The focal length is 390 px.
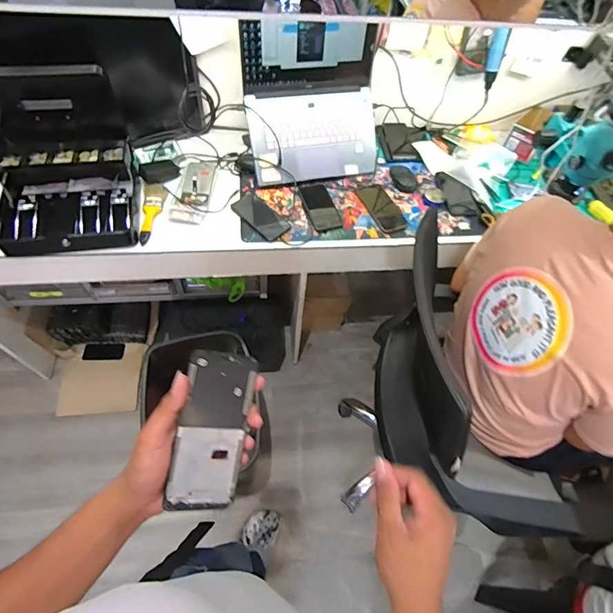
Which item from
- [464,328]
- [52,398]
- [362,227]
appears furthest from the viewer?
[52,398]

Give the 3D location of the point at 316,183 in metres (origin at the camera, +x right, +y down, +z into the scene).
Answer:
(0.028, -0.344, 1.085)

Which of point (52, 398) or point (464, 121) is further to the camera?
point (52, 398)

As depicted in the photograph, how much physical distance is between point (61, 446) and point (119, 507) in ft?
3.909

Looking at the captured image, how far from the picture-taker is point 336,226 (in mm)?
1016

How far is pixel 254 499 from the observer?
1.341m

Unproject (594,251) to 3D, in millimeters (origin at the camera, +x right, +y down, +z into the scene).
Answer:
(483, -92, 648)

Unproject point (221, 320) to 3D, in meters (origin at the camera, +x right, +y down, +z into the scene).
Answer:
(-0.291, 0.048, 1.318)

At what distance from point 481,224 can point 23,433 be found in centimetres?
163.1

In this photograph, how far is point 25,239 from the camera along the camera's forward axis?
34.85 inches

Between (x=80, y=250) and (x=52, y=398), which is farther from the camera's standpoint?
(x=52, y=398)

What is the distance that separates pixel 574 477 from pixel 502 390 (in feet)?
3.275

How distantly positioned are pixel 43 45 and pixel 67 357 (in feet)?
3.404

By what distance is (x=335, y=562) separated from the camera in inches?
48.48

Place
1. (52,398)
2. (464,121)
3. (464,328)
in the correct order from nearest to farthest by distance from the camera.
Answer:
(464,328) < (464,121) < (52,398)

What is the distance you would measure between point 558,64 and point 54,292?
1608mm

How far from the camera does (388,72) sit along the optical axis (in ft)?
3.481

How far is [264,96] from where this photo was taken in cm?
101.3

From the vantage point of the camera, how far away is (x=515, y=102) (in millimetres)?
1174

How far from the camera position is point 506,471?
36.25 inches

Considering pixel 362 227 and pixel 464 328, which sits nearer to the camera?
pixel 464 328

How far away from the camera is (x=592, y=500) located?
142.3 centimetres

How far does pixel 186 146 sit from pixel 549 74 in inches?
41.56
